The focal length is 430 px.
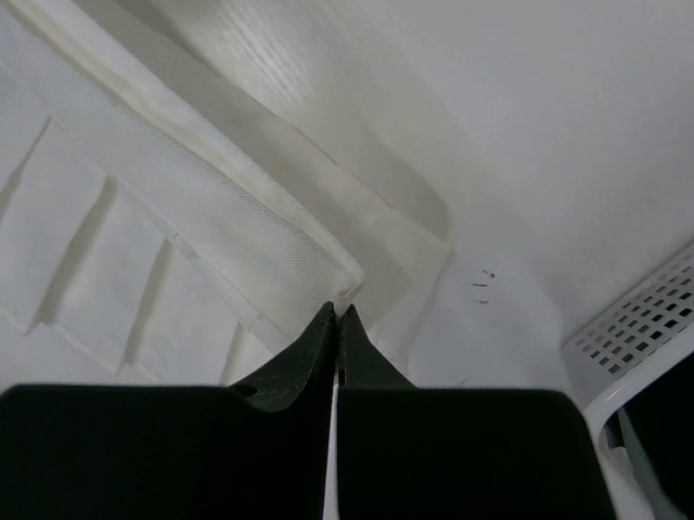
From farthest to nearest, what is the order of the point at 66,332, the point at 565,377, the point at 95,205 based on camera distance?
1. the point at 565,377
2. the point at 66,332
3. the point at 95,205

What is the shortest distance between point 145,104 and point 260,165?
0.083 metres

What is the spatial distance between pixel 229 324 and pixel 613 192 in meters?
0.294

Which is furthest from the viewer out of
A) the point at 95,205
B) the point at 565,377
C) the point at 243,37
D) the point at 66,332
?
the point at 565,377

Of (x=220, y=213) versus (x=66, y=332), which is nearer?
(x=220, y=213)

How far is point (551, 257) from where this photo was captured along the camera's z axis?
1.022ft

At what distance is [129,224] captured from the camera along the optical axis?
0.295 m

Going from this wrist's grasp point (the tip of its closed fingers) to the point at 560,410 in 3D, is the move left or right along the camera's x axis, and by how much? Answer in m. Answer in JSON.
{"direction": "right", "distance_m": 0.022}

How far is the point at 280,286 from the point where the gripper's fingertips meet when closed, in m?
0.056

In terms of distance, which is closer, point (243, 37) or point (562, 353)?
point (243, 37)

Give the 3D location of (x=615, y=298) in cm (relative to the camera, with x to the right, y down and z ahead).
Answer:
(20.1, 2.9, 32.1)

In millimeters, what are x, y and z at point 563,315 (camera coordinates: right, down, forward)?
(163, 42, 326)

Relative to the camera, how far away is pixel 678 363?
0.241 m

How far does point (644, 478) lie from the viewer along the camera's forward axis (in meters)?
0.252

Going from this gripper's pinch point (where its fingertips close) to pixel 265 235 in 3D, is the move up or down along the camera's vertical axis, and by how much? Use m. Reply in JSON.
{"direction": "up", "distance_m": 0.031}

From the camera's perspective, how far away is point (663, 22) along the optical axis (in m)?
0.264

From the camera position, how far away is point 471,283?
31.6 centimetres

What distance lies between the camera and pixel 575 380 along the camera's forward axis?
0.343m

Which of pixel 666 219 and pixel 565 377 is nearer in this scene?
pixel 666 219

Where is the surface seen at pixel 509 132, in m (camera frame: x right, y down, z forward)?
(0.105, -0.086, 0.283)

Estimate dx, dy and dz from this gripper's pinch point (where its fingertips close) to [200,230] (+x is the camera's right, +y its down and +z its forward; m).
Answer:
(-0.067, -0.034, 0.054)

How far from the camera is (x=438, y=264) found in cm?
30.8

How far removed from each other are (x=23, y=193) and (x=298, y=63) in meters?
0.205

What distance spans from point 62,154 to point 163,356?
159 mm

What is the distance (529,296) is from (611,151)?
0.116 metres

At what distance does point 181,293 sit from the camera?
312 mm

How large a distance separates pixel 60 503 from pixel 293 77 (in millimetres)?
274
